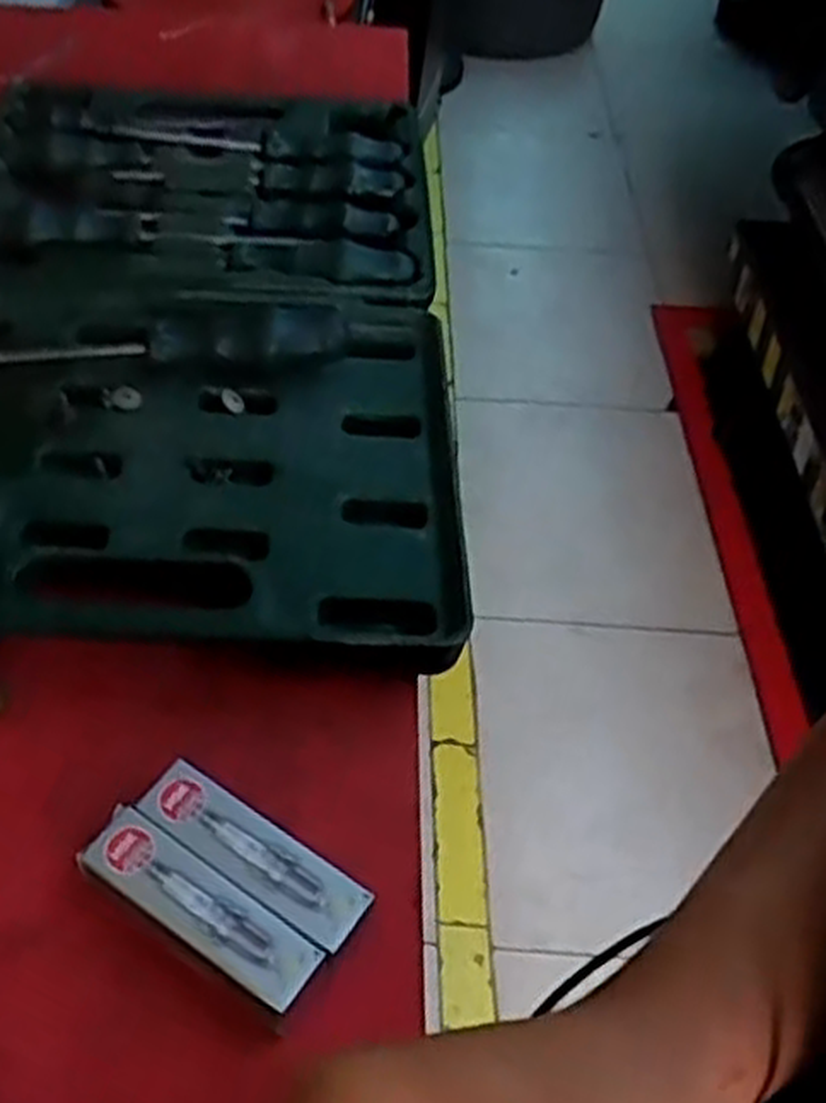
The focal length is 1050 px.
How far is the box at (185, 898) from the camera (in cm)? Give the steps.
Edges: (100, 832), (303, 987)
Physical size ≈ 8.4 cm
Apparent size = √((303 - 100)² + (987 - 832)²) = 255 px
Depth = focal length × physical size / apparent size = 1050 × 8.4 / 255 = 34.6 cm
